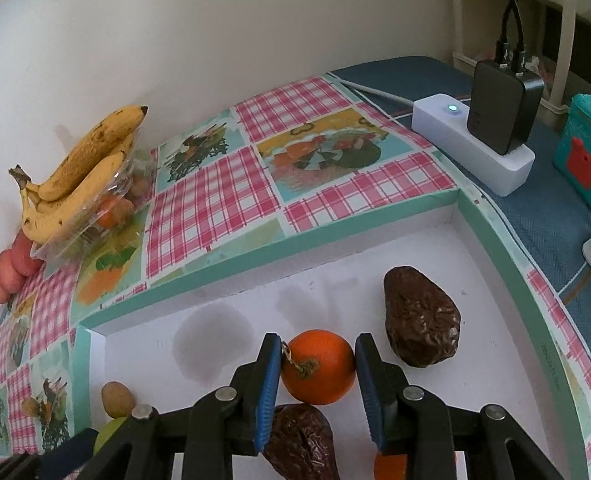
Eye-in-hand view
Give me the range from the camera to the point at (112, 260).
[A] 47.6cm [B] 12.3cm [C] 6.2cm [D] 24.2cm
[D] 24.2cm
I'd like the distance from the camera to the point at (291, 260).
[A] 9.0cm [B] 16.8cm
[B] 16.8cm
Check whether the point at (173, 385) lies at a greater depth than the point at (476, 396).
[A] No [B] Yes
[B] Yes
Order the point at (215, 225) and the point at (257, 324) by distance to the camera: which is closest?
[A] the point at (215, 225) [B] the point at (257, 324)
[B] the point at (257, 324)
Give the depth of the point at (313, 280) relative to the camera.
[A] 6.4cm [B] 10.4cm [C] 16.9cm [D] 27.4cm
[C] 16.9cm
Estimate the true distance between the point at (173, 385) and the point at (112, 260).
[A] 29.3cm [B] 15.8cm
[B] 15.8cm
